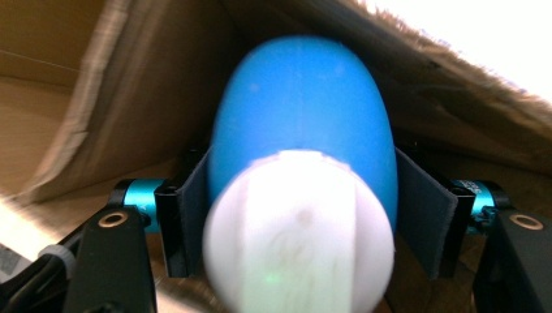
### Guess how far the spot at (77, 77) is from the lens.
Around 200 millimeters.

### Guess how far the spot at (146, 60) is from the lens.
Around 102 millimeters.

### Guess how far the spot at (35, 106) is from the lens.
Around 154 millimeters.

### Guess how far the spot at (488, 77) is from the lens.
Around 73 millimeters.

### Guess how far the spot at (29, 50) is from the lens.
Around 161 millimeters.

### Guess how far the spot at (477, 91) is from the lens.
Around 79 millimeters.

